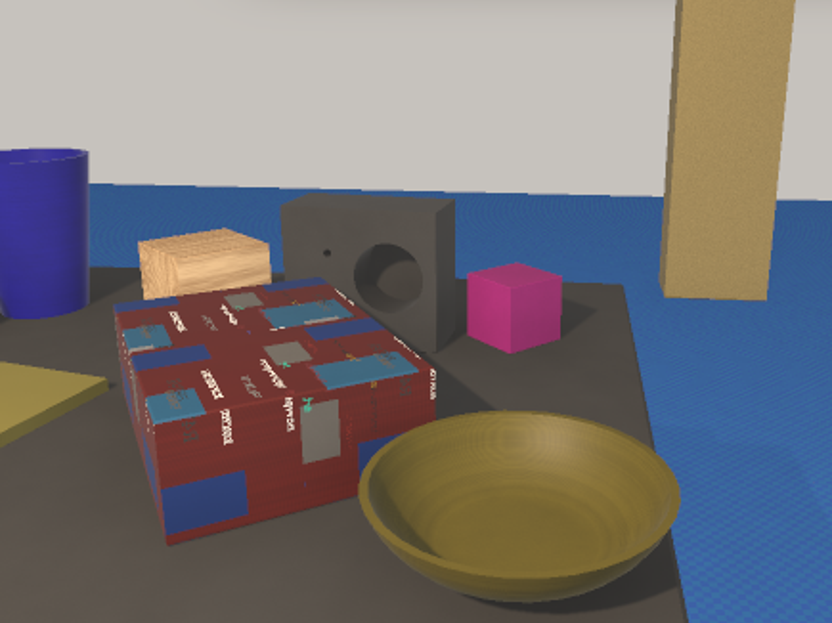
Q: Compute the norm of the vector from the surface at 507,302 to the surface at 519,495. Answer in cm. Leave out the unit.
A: 16.1
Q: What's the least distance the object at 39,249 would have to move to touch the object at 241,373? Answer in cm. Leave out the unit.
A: 14.7
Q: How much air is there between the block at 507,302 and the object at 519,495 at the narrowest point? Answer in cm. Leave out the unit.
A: 13.0
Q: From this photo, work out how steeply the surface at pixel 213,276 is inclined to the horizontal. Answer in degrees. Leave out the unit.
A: 90
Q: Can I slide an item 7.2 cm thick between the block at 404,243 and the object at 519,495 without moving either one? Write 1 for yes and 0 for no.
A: 1
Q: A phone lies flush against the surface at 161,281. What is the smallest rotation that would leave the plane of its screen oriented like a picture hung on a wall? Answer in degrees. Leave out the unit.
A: 0
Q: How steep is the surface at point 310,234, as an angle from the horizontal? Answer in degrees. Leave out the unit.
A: 90
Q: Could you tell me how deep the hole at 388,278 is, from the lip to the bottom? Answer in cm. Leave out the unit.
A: 2.6
